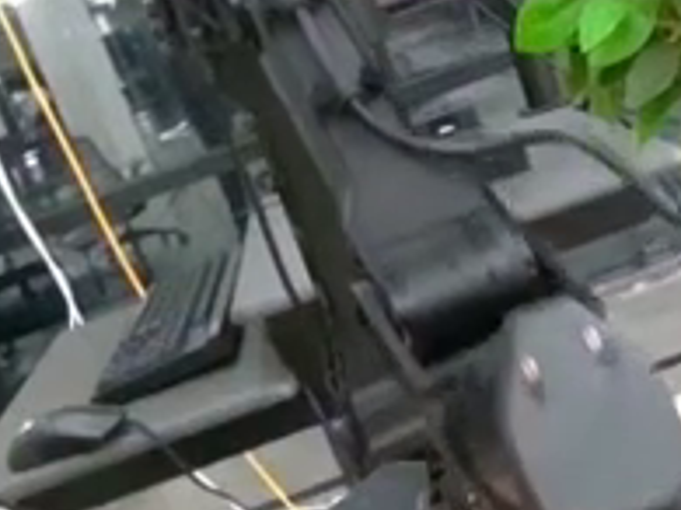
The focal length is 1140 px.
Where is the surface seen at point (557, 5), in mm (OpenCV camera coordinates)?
(96, -109, 492)

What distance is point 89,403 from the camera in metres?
1.176

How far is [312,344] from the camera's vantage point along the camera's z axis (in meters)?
1.062

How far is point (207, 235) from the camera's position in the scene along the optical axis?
3724mm

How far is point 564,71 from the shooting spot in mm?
532

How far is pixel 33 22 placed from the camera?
3650mm

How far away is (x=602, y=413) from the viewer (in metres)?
0.358

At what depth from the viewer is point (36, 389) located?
1307mm

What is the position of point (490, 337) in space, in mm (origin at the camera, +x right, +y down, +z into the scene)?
(56, 30, 406)

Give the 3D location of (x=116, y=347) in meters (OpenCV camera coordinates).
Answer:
(-0.253, 0.109, 1.343)

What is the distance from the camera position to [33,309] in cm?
377.7

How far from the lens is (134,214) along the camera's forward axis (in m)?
3.709
